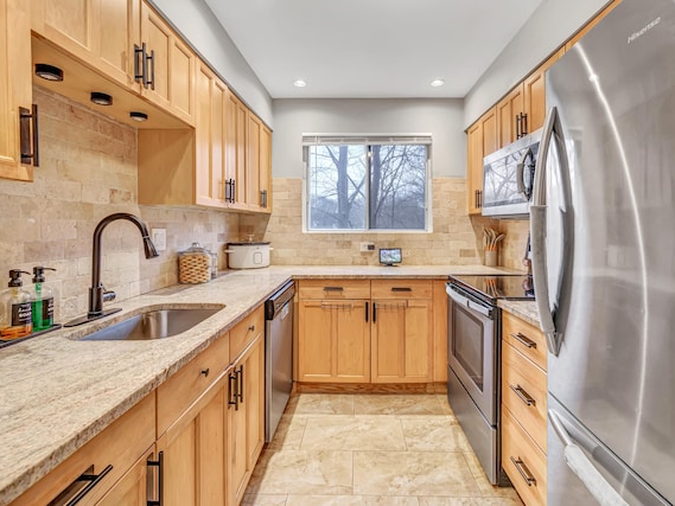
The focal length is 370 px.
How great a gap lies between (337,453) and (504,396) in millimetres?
996

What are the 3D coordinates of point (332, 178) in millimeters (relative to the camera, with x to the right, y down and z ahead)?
(-42, -741, 3699)

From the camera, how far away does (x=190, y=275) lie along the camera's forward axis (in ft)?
7.75

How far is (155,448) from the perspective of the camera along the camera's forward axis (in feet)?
3.09

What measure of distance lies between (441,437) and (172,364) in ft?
6.25

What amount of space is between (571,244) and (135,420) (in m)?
1.19

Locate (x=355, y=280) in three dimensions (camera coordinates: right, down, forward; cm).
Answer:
(14, 21, 286)

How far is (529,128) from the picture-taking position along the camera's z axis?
2226mm

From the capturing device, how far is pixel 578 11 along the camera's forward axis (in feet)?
5.58

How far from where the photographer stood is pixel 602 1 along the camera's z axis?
1544 mm

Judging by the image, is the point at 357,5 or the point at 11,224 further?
the point at 357,5

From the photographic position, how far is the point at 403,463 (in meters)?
2.03

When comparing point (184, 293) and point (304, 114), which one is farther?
point (304, 114)

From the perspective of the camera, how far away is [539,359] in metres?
1.45

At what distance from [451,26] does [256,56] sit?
1366 millimetres

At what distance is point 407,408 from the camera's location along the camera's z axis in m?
2.69

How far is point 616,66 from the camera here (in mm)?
849

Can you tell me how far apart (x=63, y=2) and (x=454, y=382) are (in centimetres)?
268

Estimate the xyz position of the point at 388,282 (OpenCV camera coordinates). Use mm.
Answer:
(395, 228, 2847)

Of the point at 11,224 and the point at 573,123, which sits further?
the point at 11,224

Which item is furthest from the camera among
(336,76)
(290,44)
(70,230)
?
(336,76)

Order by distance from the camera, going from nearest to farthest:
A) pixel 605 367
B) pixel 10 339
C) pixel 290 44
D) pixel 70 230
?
pixel 605 367
pixel 10 339
pixel 70 230
pixel 290 44

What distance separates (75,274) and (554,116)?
184 cm
